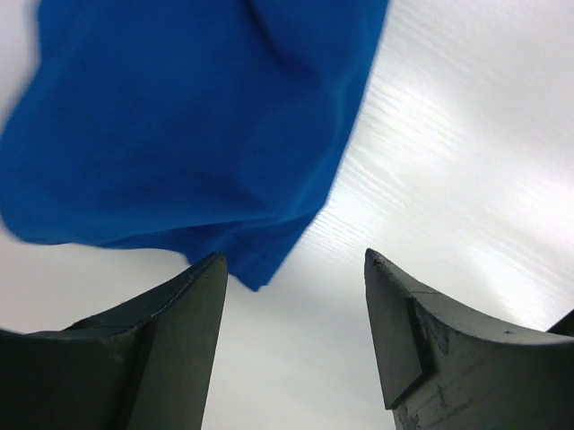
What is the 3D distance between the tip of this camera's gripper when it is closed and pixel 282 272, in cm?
10.0

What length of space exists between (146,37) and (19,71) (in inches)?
3.03

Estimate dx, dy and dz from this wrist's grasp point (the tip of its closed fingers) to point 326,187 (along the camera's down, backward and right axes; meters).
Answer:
(-0.036, -0.066, 0.020)

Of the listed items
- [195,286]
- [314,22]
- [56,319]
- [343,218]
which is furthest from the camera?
[56,319]

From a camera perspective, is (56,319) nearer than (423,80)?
No

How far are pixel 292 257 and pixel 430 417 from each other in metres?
0.167

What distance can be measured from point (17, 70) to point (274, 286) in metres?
0.199

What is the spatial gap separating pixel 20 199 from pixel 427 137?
0.817 ft

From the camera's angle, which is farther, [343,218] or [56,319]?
[56,319]

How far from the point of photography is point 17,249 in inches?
9.49

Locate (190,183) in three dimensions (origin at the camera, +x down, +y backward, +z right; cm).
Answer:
(-2.0, -21.3, -6.2)

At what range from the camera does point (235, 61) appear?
183 mm

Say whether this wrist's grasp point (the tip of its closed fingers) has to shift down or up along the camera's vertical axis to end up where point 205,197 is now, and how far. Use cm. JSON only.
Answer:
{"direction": "up", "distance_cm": 3.0}

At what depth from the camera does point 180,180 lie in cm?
21.3

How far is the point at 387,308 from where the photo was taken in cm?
11.0

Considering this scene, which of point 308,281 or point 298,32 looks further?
point 308,281

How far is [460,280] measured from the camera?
248mm

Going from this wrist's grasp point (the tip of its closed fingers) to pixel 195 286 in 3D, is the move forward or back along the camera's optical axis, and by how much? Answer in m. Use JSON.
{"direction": "back", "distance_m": 0.045}

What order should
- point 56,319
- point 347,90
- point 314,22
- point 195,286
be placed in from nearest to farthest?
point 195,286 < point 314,22 < point 347,90 < point 56,319

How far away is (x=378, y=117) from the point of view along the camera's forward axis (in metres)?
0.198

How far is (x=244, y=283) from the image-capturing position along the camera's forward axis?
0.248 meters

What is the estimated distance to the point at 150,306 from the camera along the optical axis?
0.087 m

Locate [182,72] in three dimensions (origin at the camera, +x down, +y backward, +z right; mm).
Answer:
(-76, -184, -58)

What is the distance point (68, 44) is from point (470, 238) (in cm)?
26.2

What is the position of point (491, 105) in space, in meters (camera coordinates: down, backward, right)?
(-0.062, -0.194, 0.112)

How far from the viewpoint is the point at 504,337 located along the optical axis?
62 millimetres

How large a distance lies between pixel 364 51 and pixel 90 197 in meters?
0.180
